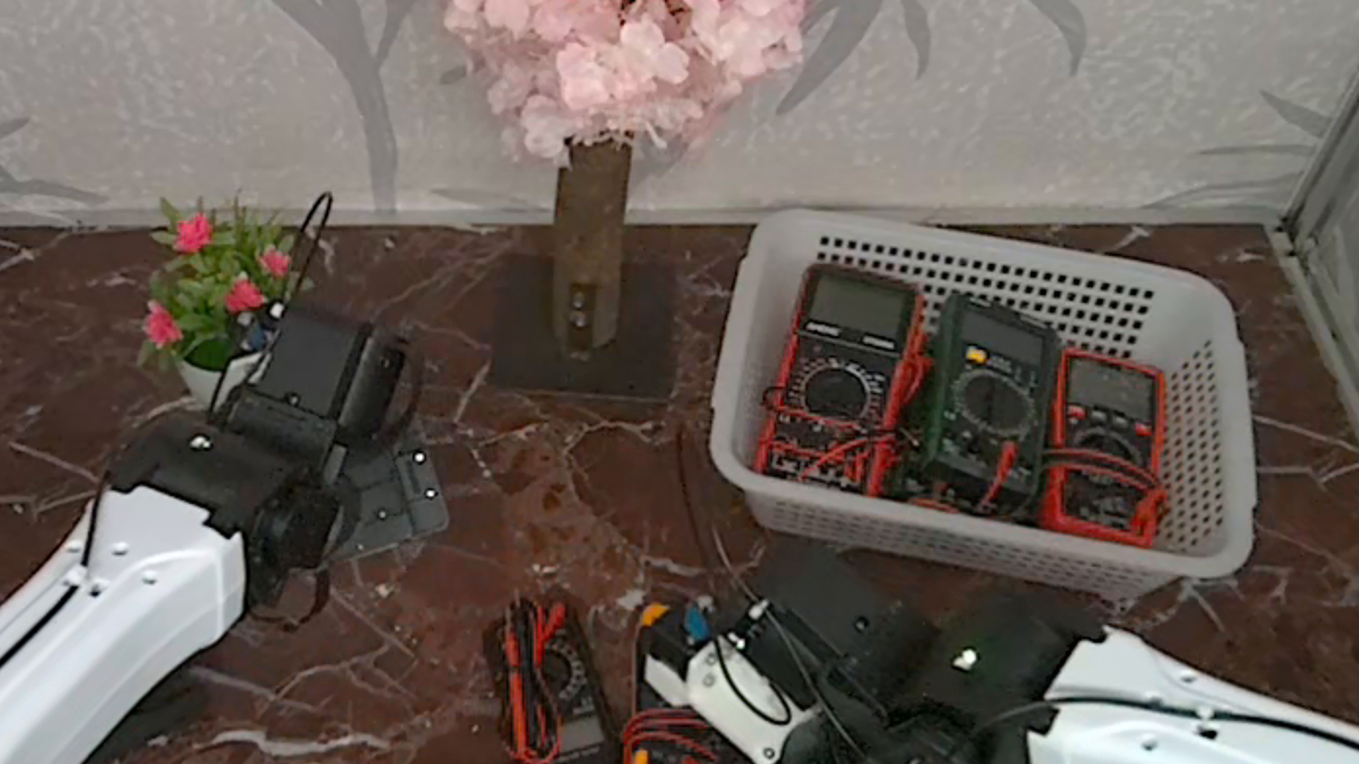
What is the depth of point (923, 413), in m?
1.036
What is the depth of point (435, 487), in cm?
81.9
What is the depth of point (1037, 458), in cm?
100.0
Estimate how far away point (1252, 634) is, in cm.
98.6
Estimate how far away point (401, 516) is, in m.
0.792
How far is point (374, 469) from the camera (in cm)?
79.1
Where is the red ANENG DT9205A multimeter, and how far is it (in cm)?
(843, 405), 100.3 cm
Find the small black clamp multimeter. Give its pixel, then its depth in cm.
(552, 706), 90.6 cm
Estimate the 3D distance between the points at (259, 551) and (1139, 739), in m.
0.351
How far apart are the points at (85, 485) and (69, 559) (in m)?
0.545
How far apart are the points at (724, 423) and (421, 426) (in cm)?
24.7
